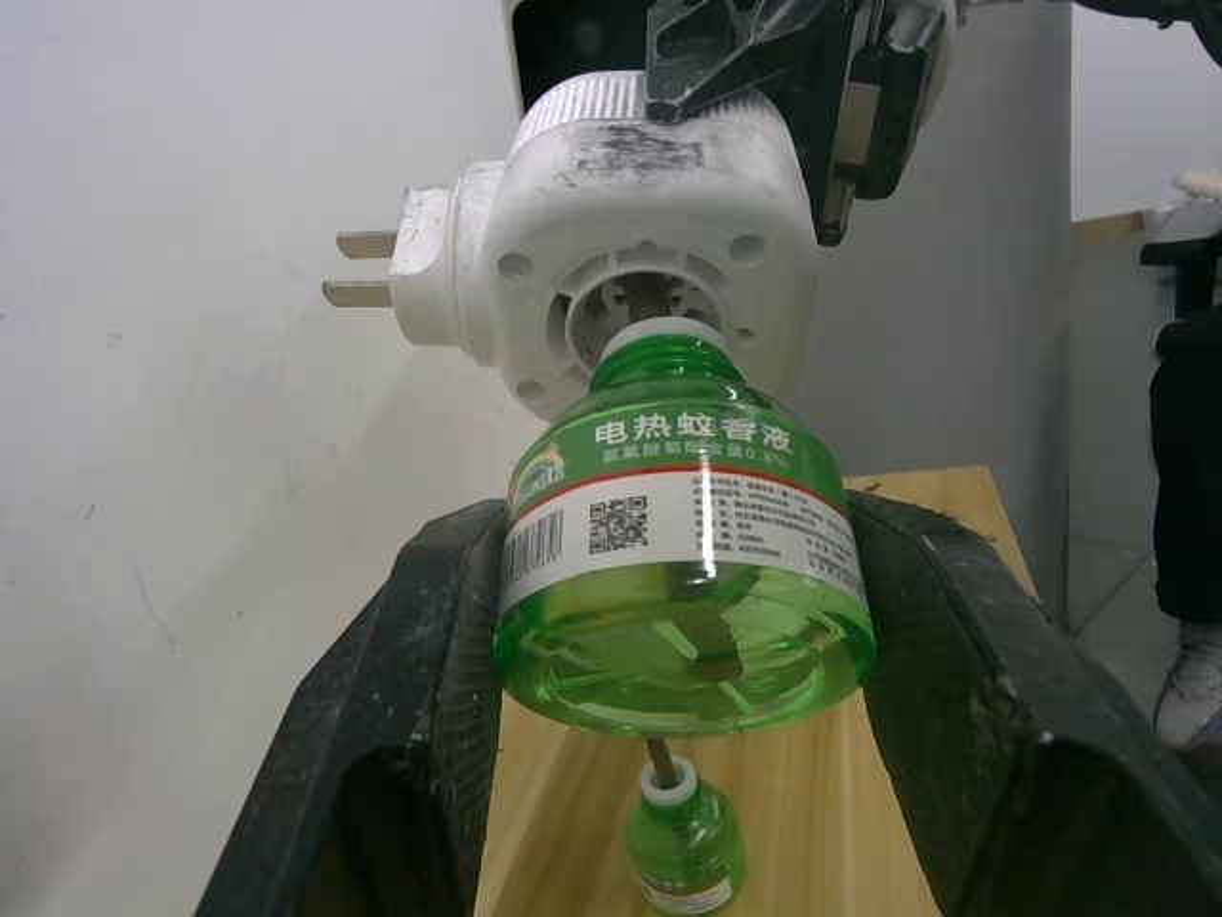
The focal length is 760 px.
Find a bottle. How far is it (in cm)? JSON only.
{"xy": [684, 597], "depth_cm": 6.9}
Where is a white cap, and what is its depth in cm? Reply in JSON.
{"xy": [655, 325], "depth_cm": 9.4}
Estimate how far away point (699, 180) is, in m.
0.099
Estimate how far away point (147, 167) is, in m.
0.307
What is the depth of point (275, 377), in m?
0.357
